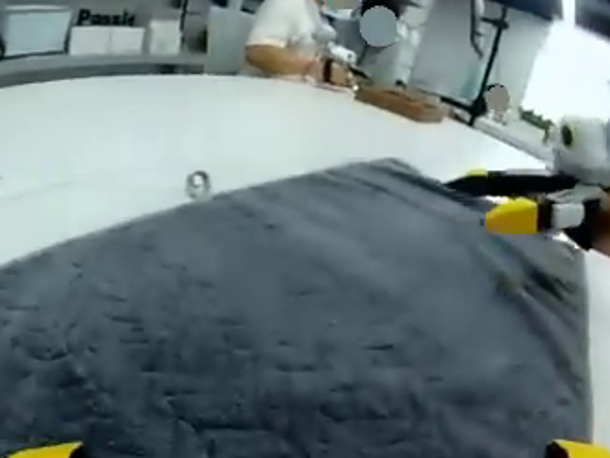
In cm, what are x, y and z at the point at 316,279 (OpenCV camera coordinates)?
(0.7, 3.1, 24.7)

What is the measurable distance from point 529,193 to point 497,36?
1898 mm

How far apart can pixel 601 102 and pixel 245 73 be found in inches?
202.59

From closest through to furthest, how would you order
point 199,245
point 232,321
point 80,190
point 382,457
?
point 382,457 < point 232,321 < point 199,245 < point 80,190

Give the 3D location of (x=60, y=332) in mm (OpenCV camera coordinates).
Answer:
(-115, 45, 154)

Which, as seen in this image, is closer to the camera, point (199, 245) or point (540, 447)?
point (540, 447)

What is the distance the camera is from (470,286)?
11.38 inches

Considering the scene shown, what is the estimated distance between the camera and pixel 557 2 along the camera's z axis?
4021mm

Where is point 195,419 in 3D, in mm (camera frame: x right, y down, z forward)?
(-43, 73, 136)

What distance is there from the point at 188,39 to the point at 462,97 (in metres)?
1.998

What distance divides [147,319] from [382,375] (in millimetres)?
120

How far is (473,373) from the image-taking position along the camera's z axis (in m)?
0.198

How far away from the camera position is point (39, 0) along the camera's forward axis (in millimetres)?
1696

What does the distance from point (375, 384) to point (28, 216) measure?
0.260m

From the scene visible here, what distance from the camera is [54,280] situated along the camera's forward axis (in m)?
0.182

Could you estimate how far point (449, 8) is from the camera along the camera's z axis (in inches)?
183.88

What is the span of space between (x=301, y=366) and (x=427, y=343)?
82mm

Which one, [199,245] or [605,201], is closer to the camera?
[199,245]

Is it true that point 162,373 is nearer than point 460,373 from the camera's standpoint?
Yes

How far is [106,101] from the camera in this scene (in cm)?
58.8

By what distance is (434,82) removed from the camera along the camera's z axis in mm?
4798

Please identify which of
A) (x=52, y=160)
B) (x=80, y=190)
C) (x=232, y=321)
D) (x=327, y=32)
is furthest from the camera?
(x=327, y=32)

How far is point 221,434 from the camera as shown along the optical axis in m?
0.133
